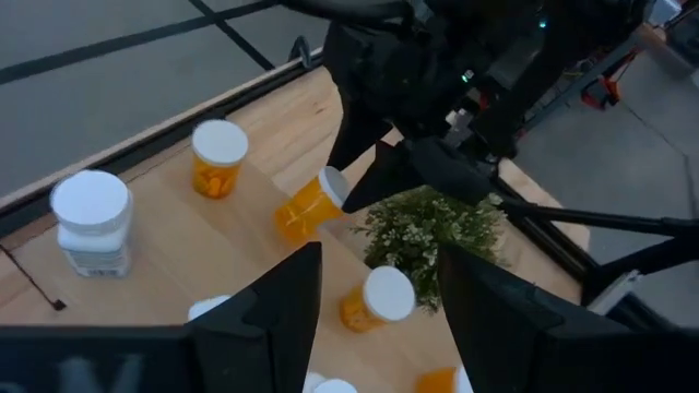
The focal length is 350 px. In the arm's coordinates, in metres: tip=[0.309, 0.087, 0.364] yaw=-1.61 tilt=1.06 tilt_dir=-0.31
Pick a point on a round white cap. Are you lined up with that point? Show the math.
Round white cap: pixel (91, 198)
Going straight down, the gripper lands at: (241, 384)
Error right in the image ~ -0.125 m
Error up in the image ~ 0.081 m
Image right, in the arm's axes = (cos(yaw), sin(yaw)) = (cos(-1.61), sin(-1.61)) = (-0.039, -0.999)
Image up, in the arm's axes = (-sin(yaw), cos(yaw)) = (0.999, -0.039)
Move = error right * image right + error up * image up = -0.125 * (-0.039, -0.999) + 0.081 * (0.999, -0.039) = (0.086, 0.122) m
Target = tip + move = (0.309, 0.087) + (0.086, 0.122) = (0.395, 0.209) m
Length of the move = sqrt(0.086**2 + 0.122**2) = 0.149 m
Lined up (within 0.02 m)? 0.149 >= 0.02, so no
